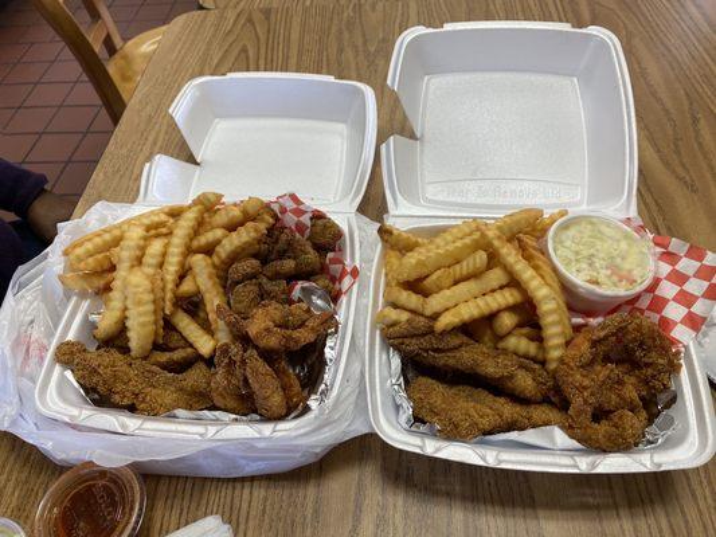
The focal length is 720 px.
the crinkle cut french fry at (x=536, y=296) distance from lens: 18.5 inches
camera-to-pile of french fries at (x=167, y=267) distance: 20.3 inches
depth to the fried fish fillet at (x=477, y=363): 18.5 inches
depth of the white plastic cup of coleslaw at (x=599, y=262): 19.9 inches
camera-to-point (x=309, y=296) distance: 20.9 inches
true distance the pile of french fries at (x=167, y=267) to point (x=629, y=384): 12.7 inches
